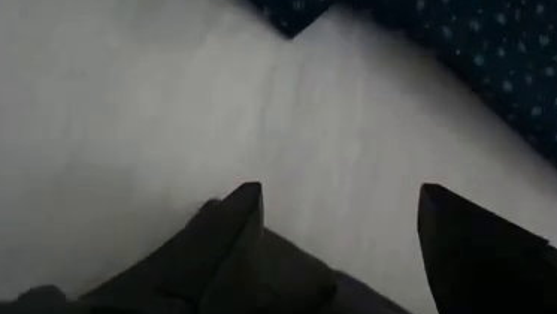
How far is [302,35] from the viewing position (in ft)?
0.668

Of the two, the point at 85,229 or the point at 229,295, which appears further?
the point at 85,229

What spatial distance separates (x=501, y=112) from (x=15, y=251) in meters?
0.210

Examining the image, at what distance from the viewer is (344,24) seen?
0.695ft

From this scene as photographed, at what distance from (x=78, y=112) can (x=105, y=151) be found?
1.6 cm

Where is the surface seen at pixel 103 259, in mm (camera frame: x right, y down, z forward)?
(-58, 34, 168)

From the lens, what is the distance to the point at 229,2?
193 millimetres

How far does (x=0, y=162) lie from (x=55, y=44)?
0.043 meters

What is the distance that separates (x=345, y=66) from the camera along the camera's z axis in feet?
0.689

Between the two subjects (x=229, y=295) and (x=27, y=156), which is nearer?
(x=229, y=295)

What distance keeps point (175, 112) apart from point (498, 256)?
0.134m

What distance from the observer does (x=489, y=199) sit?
0.762 ft

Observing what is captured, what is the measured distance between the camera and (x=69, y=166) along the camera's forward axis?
167 millimetres

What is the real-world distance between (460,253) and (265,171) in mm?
113

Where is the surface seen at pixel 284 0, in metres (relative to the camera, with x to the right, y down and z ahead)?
(0.003, -0.063, 0.191)

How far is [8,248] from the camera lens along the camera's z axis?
158 mm

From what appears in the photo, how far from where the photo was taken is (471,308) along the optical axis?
3.23 inches

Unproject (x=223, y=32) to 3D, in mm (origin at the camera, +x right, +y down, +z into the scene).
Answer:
(-22, -49, 191)

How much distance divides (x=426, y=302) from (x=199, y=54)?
5.63 inches

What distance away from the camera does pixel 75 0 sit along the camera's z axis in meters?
0.172

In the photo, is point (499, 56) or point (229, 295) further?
point (499, 56)
